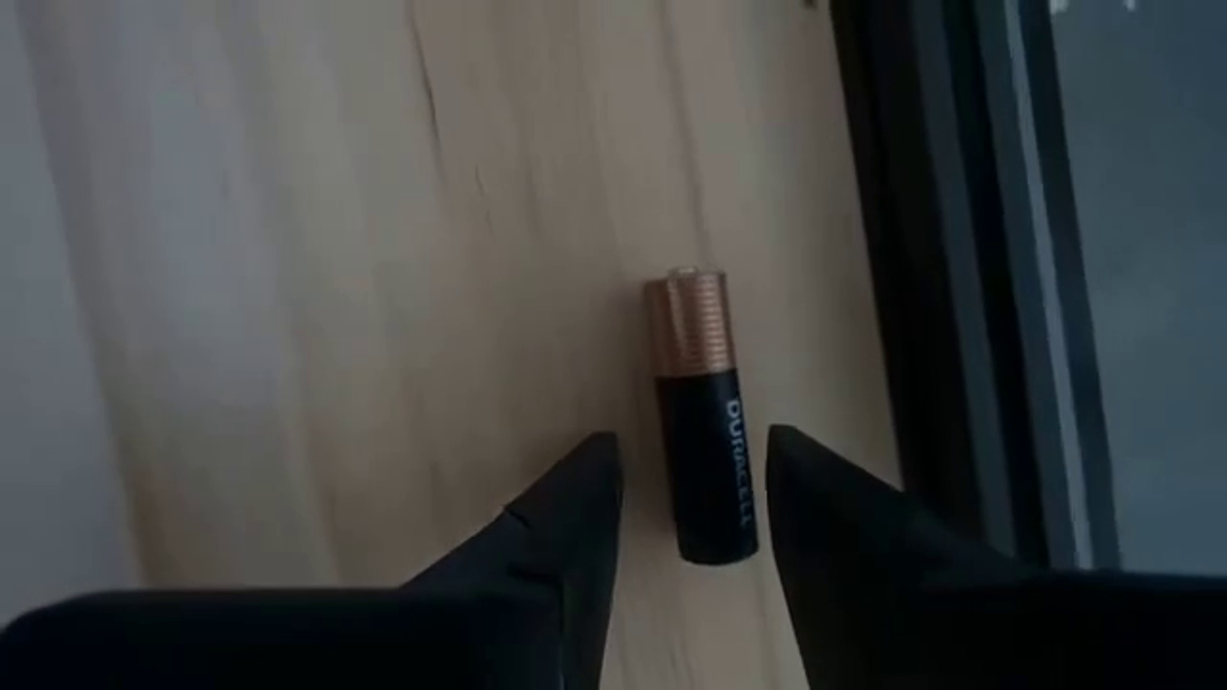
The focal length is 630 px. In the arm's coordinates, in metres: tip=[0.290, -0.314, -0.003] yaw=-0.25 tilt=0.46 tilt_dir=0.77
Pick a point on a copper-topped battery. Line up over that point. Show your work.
Copper-topped battery: at (687, 296)
Spot straight below the gripper: (680, 454)
Offset right in the picture ≈ -0.003 m
Offset up in the picture ≈ 0.027 m
Picture right, in the arm's axes = (cos(yaw), sin(yaw)) = (cos(-0.25), sin(-0.25)) = (0.969, -0.247)
Picture up, in the arm's axes = (-sin(yaw), cos(yaw)) = (0.247, 0.969)
Move = offset right * picture right + offset up * picture up = -0.003 * (0.969, -0.247) + 0.027 * (0.247, 0.969) = (0.004, 0.027) m
Target = tip + move = (0.290, -0.314) + (0.004, 0.027) = (0.294, -0.287) m
Length of the move = sqrt(0.004^2 + 0.027^2) = 0.027 m
Lined up already (within 0.02 m)? 0.027 >= 0.02, so no
